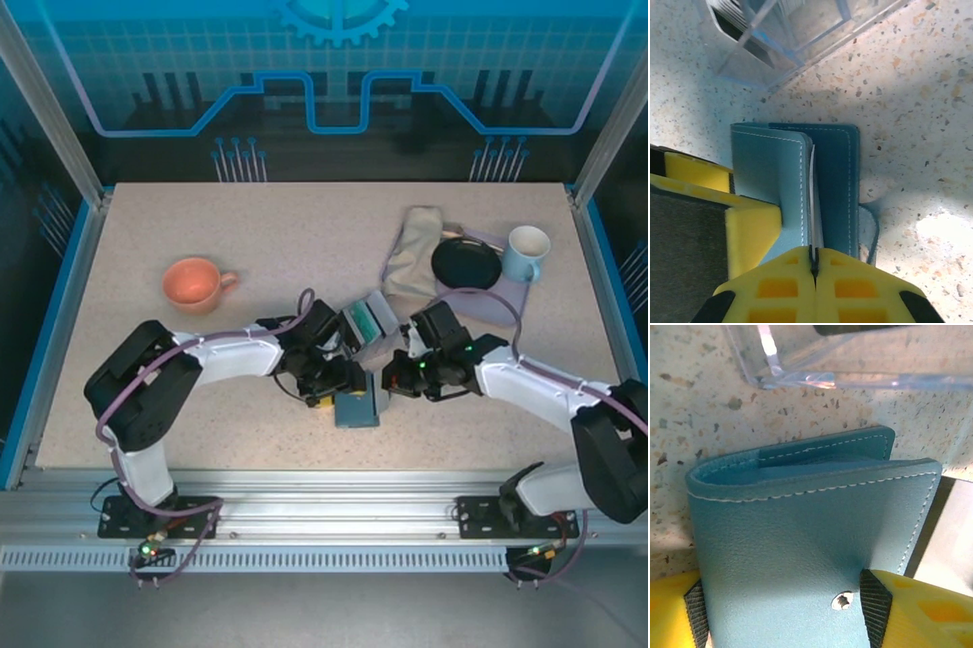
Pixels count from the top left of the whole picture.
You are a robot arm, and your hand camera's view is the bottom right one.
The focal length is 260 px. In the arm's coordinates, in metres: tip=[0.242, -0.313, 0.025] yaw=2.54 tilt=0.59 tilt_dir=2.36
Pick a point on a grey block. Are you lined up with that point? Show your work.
Grey block: pixel (966, 534)
Spot straight below the gripper: (788, 582)
Gap right in the picture ≈ 0.051 m
Gap up in the picture ≈ 0.019 m
Picture right, in the arm's axes = (cos(yaw), sin(yaw)) = (cos(2.54), sin(2.54)) = (-0.824, 0.566)
Picture up, in the arm's axes = (-sin(yaw), cos(yaw)) = (-0.566, -0.824)
Move = gap right · picture right + gap up · picture up = 0.051 · (-0.824, 0.566) + 0.019 · (-0.566, -0.824) = (-0.053, 0.013) m
New position = tip + move = (0.242, -0.313) + (-0.053, 0.013) = (0.189, -0.300) m
Distance to move = √((-0.053)² + 0.013²) = 0.055 m
Lined up (within 0.02 m)? 0.055 ≥ 0.02, so no
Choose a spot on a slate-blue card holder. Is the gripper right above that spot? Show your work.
Slate-blue card holder: pixel (805, 534)
Spot straight below the gripper: (788, 582)
Gap right in the picture ≈ 0.000 m
Gap up in the picture ≈ 0.030 m
Picture right, in the arm's axes = (cos(yaw), sin(yaw)) = (cos(2.54), sin(2.54)) = (-0.824, 0.566)
Picture up, in the arm's axes = (-sin(yaw), cos(yaw)) = (-0.566, -0.824)
Move = gap right · picture right + gap up · picture up = 0.000 · (-0.824, 0.566) + 0.030 · (-0.566, -0.824) = (-0.017, -0.025) m
New position = tip + move = (0.242, -0.313) + (-0.017, -0.025) = (0.225, -0.338) m
Distance to move = √((-0.017)² + (-0.025)²) = 0.030 m
Lined up (within 0.02 m)? 0.030 ≥ 0.02, so no
